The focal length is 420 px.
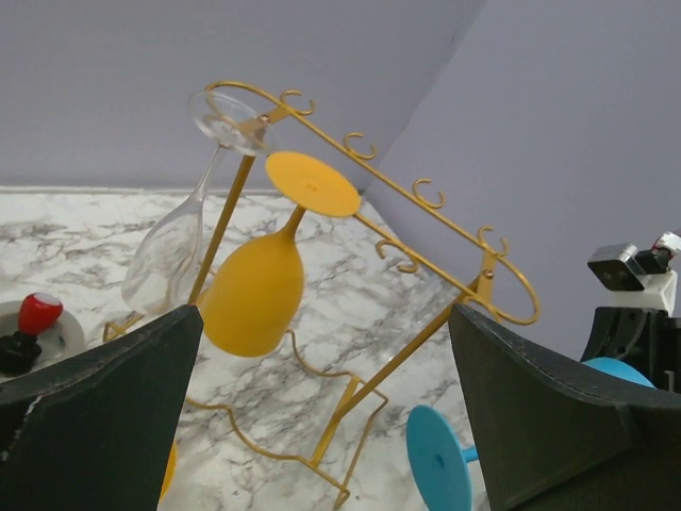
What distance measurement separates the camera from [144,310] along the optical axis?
0.385 metres

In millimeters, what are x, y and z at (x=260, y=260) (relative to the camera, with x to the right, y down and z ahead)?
(-67, 0, 334)

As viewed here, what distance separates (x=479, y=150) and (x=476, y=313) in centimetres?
81.3

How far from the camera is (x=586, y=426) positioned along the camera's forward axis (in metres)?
0.067

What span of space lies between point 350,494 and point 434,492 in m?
0.283

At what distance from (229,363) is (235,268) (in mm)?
260

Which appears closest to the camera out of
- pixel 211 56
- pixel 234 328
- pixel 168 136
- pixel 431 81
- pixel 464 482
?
pixel 464 482

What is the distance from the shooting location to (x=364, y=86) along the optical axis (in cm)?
81.9

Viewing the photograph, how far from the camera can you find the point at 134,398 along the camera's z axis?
0.333 ft

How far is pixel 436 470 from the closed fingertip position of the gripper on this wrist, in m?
0.176

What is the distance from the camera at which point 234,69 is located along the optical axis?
0.639 meters

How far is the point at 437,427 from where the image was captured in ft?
0.854

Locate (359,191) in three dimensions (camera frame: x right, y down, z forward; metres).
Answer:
(0.040, -0.183, 1.100)

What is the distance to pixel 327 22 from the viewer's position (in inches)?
26.07

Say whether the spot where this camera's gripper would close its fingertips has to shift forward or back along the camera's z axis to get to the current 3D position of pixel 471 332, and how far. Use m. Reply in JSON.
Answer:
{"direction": "back", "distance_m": 0.024}

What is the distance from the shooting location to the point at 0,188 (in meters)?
0.576

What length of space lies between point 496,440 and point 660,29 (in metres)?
0.786

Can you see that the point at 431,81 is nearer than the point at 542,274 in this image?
No

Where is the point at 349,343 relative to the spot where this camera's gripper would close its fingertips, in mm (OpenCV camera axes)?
(16, 117, 539)

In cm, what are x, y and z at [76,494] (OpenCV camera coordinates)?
(-5.2, 4.5, 8.0)

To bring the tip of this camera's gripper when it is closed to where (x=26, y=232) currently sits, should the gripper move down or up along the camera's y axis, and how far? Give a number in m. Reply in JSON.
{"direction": "up", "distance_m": 0.056}

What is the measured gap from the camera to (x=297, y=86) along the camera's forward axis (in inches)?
28.74

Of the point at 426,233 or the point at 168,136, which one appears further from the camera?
the point at 426,233

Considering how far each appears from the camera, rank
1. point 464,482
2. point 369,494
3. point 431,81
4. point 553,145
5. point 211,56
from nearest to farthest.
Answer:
point 464,482 < point 369,494 < point 211,56 < point 553,145 < point 431,81

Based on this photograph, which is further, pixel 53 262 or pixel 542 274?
pixel 542 274

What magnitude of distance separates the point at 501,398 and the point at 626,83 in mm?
769

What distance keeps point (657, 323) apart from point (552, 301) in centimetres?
45.8
